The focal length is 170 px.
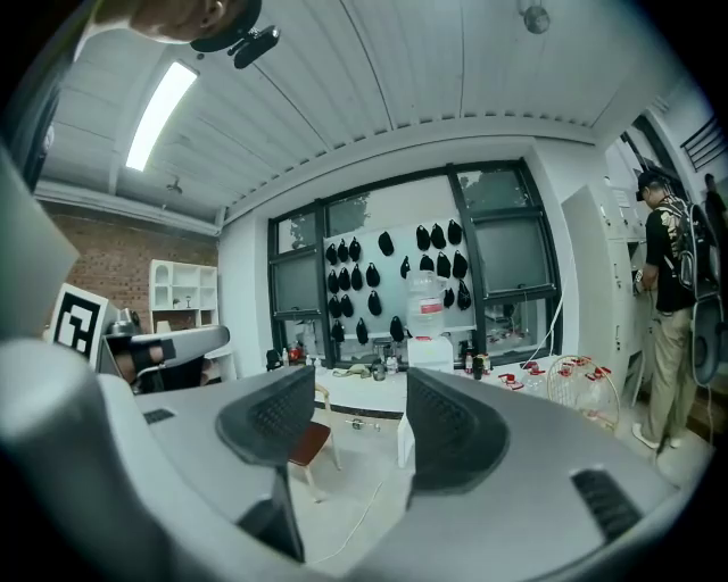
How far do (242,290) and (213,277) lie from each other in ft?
2.269

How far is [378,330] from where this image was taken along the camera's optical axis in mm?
1850

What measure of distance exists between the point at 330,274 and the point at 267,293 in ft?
3.383

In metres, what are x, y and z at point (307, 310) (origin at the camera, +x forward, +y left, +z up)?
(2.070, 0.694, -0.310)

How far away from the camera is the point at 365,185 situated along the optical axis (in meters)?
1.925

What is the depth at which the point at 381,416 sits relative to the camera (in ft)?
4.684

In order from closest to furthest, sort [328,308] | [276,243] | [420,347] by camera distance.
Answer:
[420,347], [328,308], [276,243]

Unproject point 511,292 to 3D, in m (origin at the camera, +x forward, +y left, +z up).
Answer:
(1.340, -1.409, -0.063)

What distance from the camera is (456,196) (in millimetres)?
1529

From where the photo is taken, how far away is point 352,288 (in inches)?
77.37

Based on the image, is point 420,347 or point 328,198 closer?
point 420,347

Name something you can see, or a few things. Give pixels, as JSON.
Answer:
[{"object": "large water bottle", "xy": [430, 306]}]

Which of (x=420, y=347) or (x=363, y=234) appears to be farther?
(x=363, y=234)

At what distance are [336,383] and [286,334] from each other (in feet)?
3.854

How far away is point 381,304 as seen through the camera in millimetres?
1845

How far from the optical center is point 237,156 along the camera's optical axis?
4.445ft

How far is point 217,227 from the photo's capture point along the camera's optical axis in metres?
2.178

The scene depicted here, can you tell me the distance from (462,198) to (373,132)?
1.145 m
